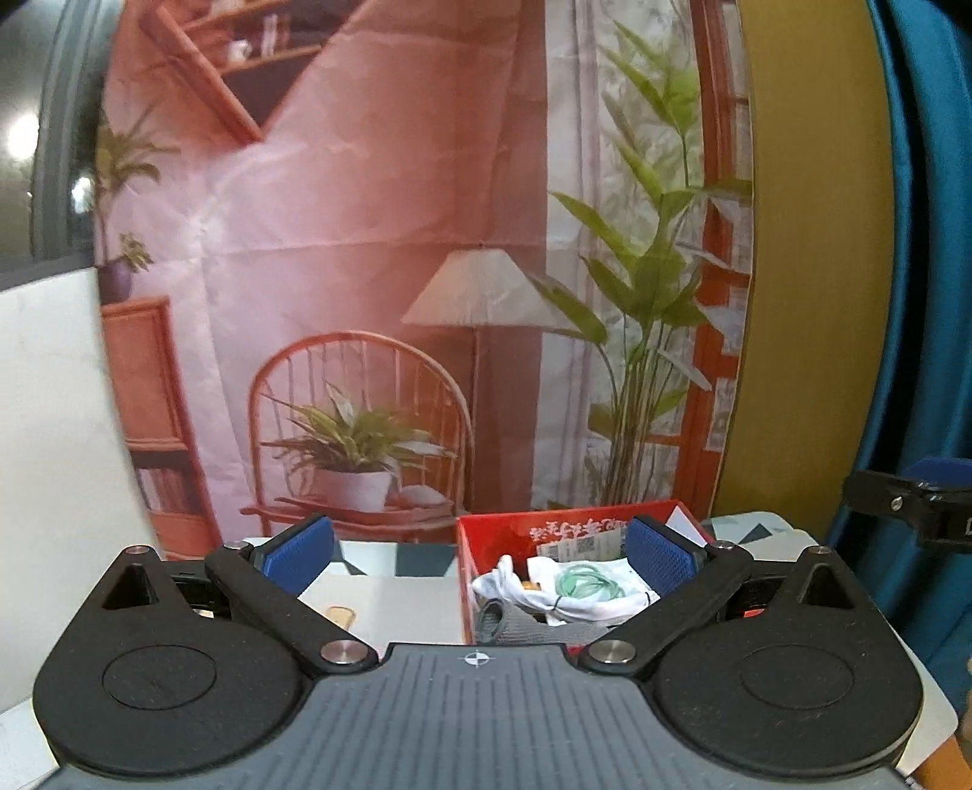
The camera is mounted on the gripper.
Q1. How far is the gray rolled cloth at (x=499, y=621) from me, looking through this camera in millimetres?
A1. about 387 millimetres

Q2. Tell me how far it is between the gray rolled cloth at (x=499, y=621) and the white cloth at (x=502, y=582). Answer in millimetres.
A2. about 70 millimetres

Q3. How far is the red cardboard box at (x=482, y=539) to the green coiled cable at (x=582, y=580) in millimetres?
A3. about 135 millimetres

